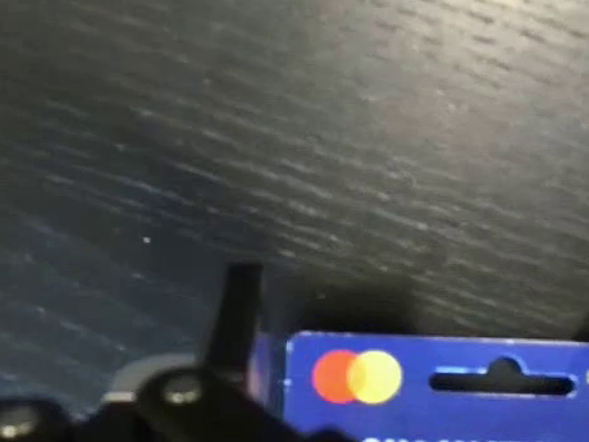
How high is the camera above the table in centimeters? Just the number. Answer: 19.7
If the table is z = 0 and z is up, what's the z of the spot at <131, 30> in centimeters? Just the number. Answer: 0.0
